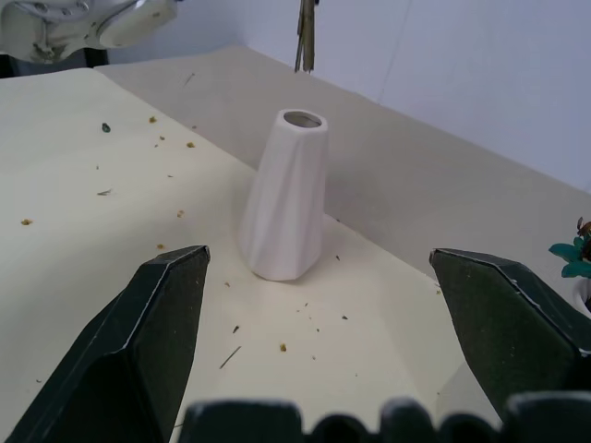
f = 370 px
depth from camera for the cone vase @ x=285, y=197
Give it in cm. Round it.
29 centimeters
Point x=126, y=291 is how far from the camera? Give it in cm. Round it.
7 centimeters
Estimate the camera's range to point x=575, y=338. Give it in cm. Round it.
6 centimeters
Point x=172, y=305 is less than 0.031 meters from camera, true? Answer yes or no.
No
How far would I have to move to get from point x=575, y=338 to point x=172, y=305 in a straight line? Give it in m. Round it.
0.07 meters
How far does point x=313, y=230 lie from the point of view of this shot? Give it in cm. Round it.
32 centimeters
